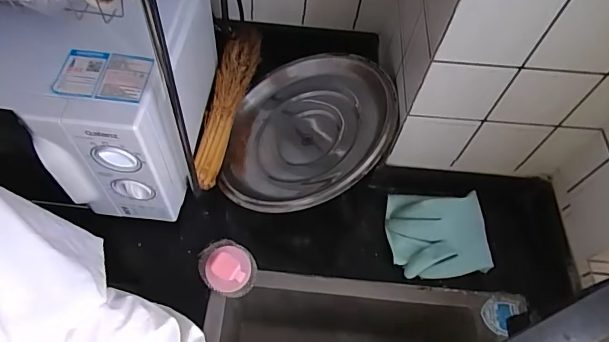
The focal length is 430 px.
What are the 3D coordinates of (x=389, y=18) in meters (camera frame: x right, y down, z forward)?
(0.163, -0.294, 0.822)

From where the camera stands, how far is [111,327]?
1.248ft

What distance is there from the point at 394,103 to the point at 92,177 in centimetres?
42.8

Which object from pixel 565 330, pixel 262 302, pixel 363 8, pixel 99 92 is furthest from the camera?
pixel 363 8

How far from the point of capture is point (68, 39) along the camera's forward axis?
1.557ft

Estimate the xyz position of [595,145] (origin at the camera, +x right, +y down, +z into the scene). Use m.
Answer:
(0.407, -0.036, 0.619)

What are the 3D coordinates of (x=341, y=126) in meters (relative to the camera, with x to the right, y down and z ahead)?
(0.058, -0.073, 0.696)

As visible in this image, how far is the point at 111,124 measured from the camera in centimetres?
43.5

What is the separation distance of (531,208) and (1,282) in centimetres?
66.5

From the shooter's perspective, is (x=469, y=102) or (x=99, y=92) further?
(x=469, y=102)

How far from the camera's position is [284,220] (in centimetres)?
70.5

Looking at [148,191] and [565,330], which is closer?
[565,330]

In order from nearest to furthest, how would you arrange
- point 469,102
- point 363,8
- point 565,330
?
point 565,330 → point 469,102 → point 363,8

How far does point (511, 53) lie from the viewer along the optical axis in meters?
0.479

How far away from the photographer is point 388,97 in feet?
2.129

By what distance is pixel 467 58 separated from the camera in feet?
1.601

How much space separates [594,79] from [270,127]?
462mm

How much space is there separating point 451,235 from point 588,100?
0.251 meters

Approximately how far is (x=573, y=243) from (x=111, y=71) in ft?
2.216

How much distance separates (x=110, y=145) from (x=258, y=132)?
1.048 feet

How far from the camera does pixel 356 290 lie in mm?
641

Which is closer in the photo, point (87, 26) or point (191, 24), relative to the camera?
point (87, 26)

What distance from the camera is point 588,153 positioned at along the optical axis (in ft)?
2.070
